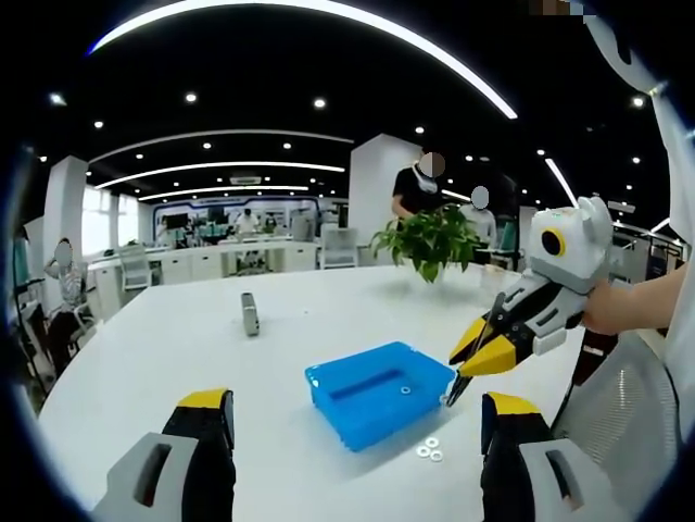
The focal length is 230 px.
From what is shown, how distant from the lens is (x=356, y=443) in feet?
0.645

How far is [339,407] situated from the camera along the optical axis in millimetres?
272

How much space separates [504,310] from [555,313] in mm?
50

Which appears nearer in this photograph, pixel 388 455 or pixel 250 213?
pixel 388 455

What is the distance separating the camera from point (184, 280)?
6.547 feet

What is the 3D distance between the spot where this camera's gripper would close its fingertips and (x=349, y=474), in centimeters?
14.7

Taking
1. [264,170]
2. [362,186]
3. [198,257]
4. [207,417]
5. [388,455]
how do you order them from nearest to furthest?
1. [207,417]
2. [388,455]
3. [198,257]
4. [362,186]
5. [264,170]

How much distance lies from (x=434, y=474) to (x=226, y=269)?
3.087 m

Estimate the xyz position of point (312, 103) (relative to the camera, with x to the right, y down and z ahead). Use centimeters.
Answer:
(-64.5, -241.5, 233.0)

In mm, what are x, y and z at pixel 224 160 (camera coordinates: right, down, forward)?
(-2795, -2535, 3600)

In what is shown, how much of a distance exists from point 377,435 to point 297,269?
2.687 m

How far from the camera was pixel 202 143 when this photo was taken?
2.771m

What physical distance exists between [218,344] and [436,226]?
0.704 m

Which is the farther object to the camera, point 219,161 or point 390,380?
point 219,161

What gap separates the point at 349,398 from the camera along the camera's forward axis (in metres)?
0.292

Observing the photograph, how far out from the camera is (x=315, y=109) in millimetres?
2486

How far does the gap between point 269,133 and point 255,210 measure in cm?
213.4

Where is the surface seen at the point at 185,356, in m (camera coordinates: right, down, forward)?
(-0.342, 0.141, 0.335)

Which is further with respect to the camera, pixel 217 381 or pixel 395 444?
pixel 217 381

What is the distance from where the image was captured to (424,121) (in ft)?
8.523

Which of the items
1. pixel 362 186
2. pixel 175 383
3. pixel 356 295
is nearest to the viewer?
pixel 175 383

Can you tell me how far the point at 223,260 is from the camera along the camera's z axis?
2369 millimetres

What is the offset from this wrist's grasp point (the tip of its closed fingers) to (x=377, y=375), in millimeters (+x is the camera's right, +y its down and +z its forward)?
(23, 85, 223)

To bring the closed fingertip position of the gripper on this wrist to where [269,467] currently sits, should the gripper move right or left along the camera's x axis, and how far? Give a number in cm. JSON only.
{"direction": "left", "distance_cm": 9.8}

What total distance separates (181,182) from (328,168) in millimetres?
3763

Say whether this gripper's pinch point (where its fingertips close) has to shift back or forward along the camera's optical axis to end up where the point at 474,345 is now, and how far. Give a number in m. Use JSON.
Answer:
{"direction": "forward", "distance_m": 0.053}

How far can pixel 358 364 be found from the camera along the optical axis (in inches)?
12.50
